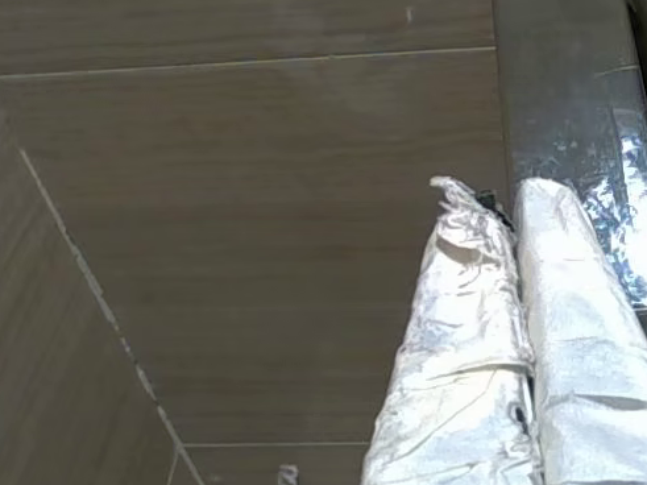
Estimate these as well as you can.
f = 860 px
(1) The spot at column 276, row 476 — depth?
Solution: about 0.633 metres
(2) From where this photo was taken, how far away is the spot at column 403, row 56?
Solution: about 0.389 metres
(3) What's the spatial distance between the spot at column 276, row 476 and the spot at column 415, row 187?
Solution: about 0.288 metres
(4) the depth at the spot at column 320, row 53?
Solution: about 0.392 metres
(5) Quick check: how far is the spot at column 83, row 282 from the spot at column 403, row 56?
Solution: about 0.232 metres
